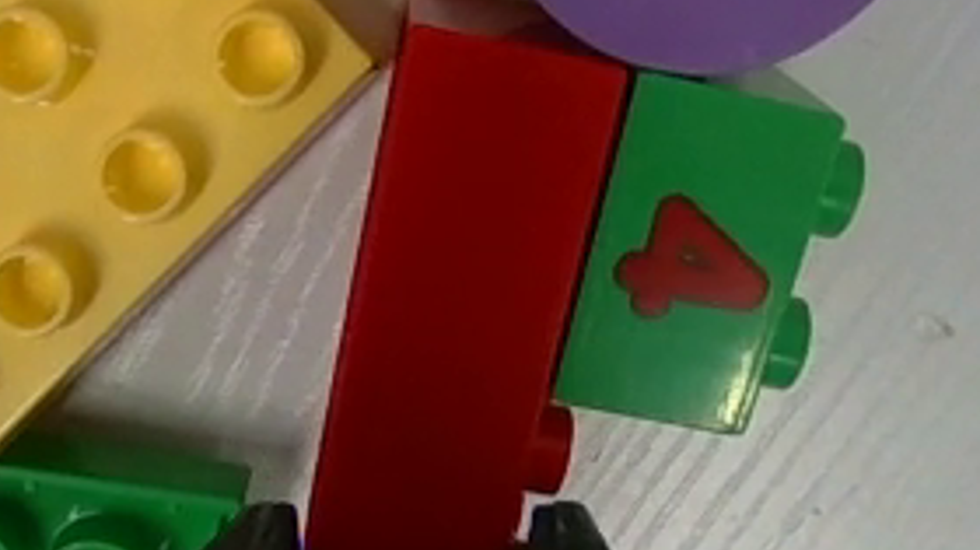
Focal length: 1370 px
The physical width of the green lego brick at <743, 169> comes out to 1.8 cm.
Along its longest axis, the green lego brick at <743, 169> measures 3.2 cm.
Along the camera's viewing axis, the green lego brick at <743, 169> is 11.9 cm out.
